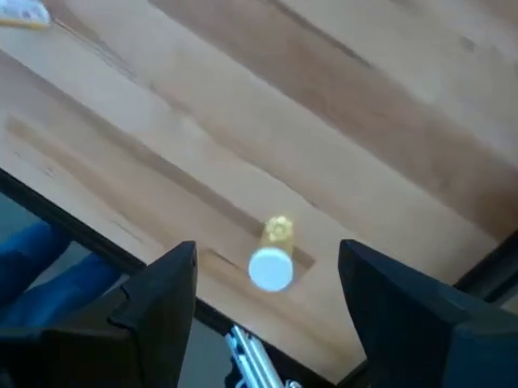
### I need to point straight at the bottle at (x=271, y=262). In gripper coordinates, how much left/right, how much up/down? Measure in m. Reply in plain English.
To line the gripper up with the bottle at (x=271, y=262) in its own frame, it should move 0.008 m to the right and 0.059 m down.

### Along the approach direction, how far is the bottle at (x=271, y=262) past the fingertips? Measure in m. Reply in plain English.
The forward offset of the bottle at (x=271, y=262) from the gripper's fingertips along the gripper's pointing direction is 0.090 m.

